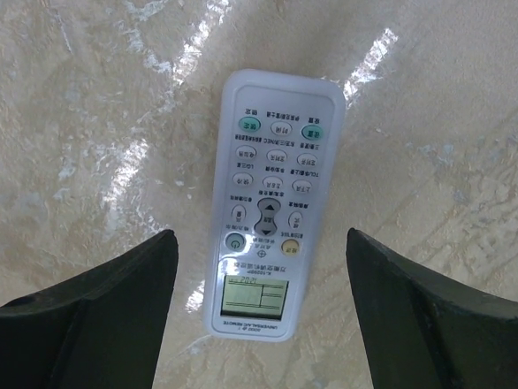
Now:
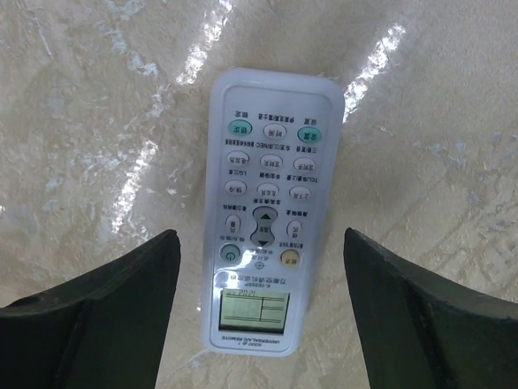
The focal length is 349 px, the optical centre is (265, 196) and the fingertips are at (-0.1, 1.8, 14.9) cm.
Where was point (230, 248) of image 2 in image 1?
[235, 237]
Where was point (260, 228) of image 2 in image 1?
[264, 218]
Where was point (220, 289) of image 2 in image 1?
[223, 276]
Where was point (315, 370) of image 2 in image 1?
[308, 358]
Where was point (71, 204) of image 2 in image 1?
[82, 193]
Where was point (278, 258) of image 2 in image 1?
[280, 247]
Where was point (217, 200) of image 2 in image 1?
[224, 191]
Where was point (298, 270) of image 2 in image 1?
[297, 258]
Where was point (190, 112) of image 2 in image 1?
[200, 109]
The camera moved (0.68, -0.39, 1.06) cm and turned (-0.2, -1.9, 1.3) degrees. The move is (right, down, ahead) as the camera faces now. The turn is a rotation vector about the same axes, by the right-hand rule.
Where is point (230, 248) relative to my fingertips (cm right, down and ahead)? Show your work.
Same point in image 1: (235, 237)
Lens distortion: small
With the camera's turn undone = (235, 237) rotated by (0.2, 1.9, -1.3) degrees = (248, 236)
Parallax in x = 248 - 230 = 18 px
Pixels from centre = 248 - 265 = -17 px
Depth = (focal length × move right - pixels from centre × move ahead) / parallax = (349 × 0.68 - (-17) × 1.06) / 18 = (237.32 - (-18.02)) / 18 = 255.34 / 18 = 14.2 cm
Right of the camera = (x - centre x) × depth / focal length = (230 - 265) × 14.2 / 349 = -1.4 cm
Down from the camera = (y - centre y) × depth / focal length = (248 - 196) × 14.2 / 349 = 2.1 cm
From the fingertips = (right, down, depth) - fingertips = (-1.4, 2.1, 14.2) - (-0.1, 1.8, 14.9) = (-1.3, 0.3, -0.7) cm
Between the fingers? yes
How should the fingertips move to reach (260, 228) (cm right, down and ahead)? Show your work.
Same point in image 1: (264, 218)
Lens distortion: small
With the camera's turn undone = (264, 218) rotated by (0.2, 1.9, -1.3) degrees = (276, 217)
Parallax in x = 276 - 260 = 16 px
Pixels from centre = 276 - 265 = 11 px
Depth = (focal length × move right - pixels from centre × move ahead) / parallax = (349 × 0.68 - 11 × 1.06) / 16 = (237.32 - 11.66) / 16 = 225.66 / 16 = 14.1 cm
Right of the camera = (x - centre x) × depth / focal length = (260 - 265) × 14.1 / 349 = -0.2 cm
Down from the camera = (y - centre y) × depth / focal length = (228 - 196) × 14.1 / 349 = 1.3 cm
From the fingertips = (right, down, depth) - fingertips = (-0.2, 1.3, 14.1) - (-0.1, 1.8, 14.9) = (-0.1, -0.5, -0.8) cm
Between the fingers? yes
